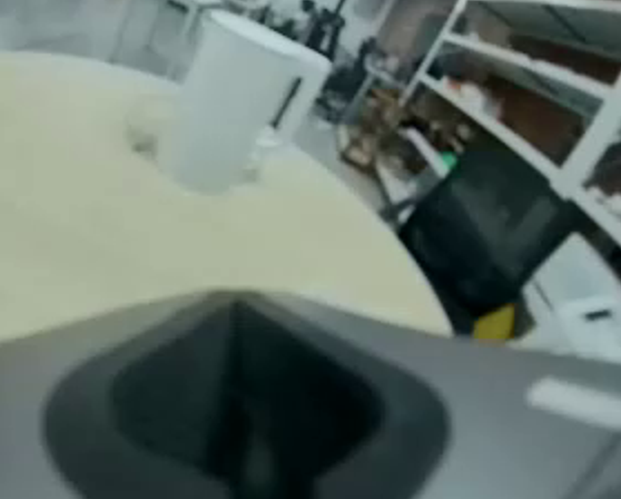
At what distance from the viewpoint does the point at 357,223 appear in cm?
67.4

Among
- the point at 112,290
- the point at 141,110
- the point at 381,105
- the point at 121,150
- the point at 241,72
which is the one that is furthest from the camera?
the point at 381,105

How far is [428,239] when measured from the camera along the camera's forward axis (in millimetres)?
1361

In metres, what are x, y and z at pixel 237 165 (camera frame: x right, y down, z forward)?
(-0.109, -0.122, 0.488)

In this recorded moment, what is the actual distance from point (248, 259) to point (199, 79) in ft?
0.826

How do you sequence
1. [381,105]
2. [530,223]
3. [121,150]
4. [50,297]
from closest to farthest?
[50,297] < [121,150] < [530,223] < [381,105]

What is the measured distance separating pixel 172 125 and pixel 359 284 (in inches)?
14.61

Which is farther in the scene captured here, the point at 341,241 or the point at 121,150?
the point at 341,241

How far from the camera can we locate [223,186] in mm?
502

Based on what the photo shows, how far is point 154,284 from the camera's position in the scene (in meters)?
0.347

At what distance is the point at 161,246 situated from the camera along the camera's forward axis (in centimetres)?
38.1

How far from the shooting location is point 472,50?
2120 mm

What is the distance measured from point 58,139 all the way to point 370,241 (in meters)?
0.557

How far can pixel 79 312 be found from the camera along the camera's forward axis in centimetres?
27.7

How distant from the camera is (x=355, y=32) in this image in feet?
15.123

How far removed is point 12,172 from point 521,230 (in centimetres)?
153.7

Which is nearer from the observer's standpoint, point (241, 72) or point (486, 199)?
point (241, 72)

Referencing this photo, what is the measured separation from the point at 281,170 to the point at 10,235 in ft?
1.628

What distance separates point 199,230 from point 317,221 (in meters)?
0.235

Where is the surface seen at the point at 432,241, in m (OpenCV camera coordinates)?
(0.476, -0.016, 1.357)

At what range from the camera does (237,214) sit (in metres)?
0.498

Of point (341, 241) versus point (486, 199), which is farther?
point (486, 199)

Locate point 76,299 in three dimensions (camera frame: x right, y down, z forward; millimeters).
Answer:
(-213, 62, 282)
